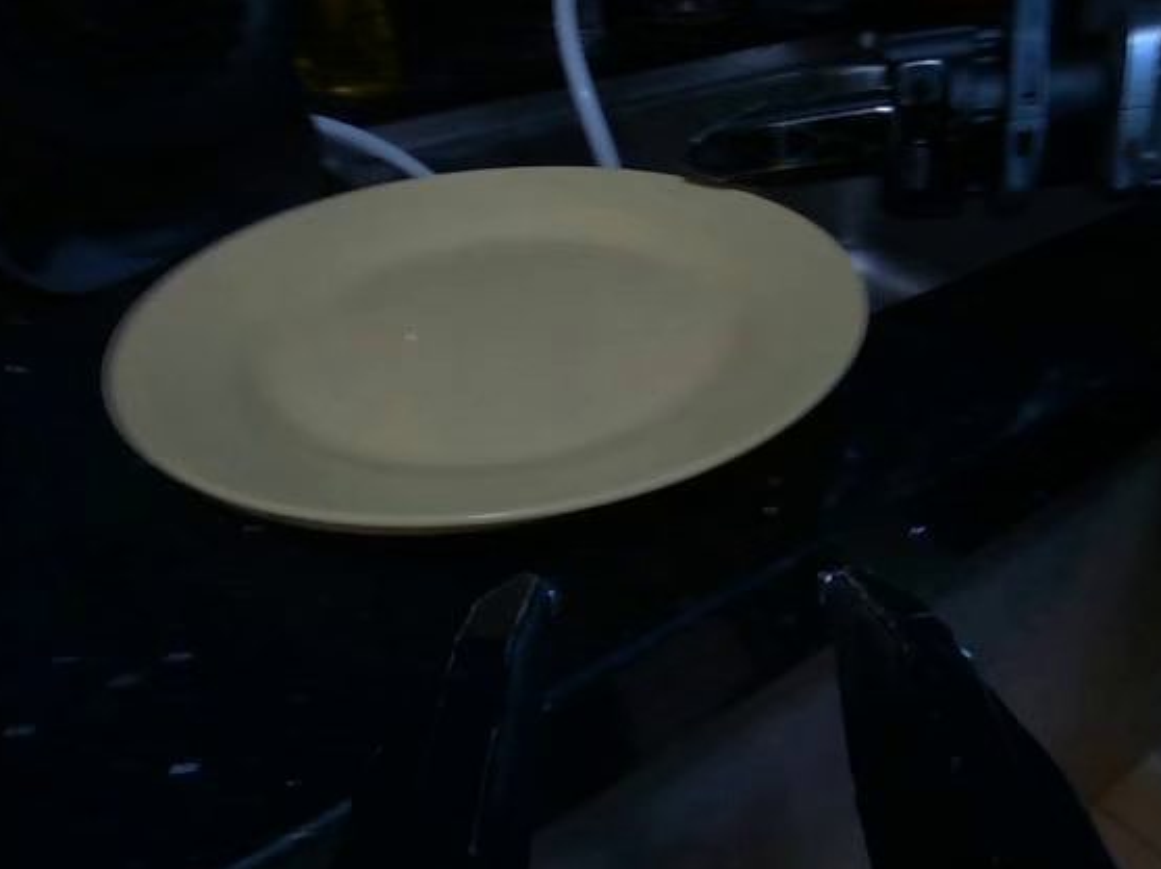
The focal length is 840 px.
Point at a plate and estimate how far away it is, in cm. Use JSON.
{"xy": [462, 350], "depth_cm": 26.9}
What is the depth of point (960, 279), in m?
0.308
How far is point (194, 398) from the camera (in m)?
0.230
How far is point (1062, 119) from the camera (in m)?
0.277
